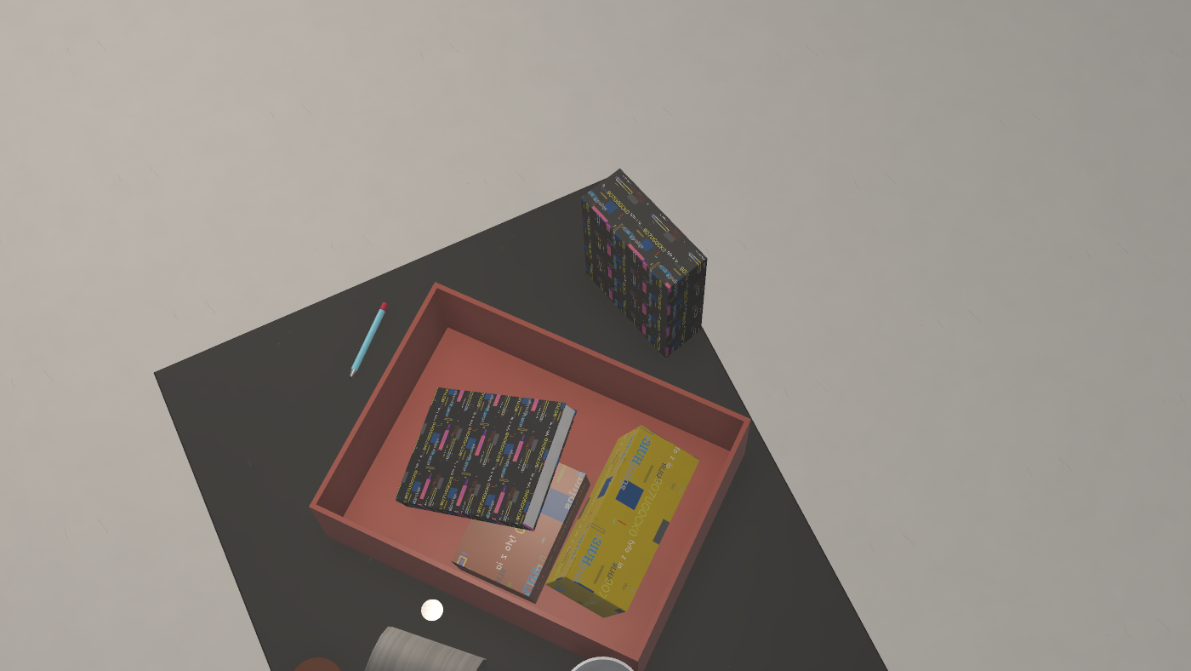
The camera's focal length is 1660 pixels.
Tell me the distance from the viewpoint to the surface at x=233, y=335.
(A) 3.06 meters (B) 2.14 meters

A

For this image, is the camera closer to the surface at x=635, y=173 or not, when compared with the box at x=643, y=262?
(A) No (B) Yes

A

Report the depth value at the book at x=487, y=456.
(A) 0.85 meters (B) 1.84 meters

B

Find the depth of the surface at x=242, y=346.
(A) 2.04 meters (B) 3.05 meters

A

